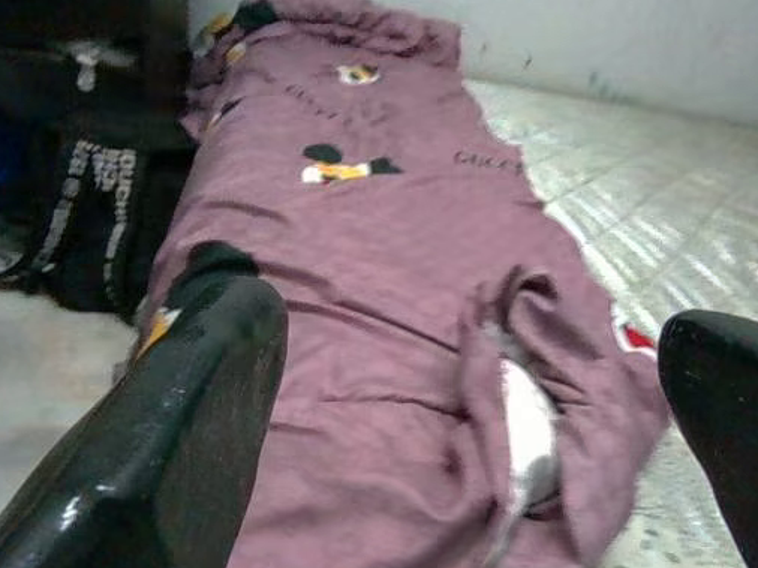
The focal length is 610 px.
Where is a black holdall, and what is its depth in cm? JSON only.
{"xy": [110, 171], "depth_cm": 100.4}
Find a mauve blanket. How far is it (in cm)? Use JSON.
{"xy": [352, 168], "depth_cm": 78.5}
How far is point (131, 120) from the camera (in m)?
1.03
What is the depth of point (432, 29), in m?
1.34
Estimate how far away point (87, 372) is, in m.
0.94
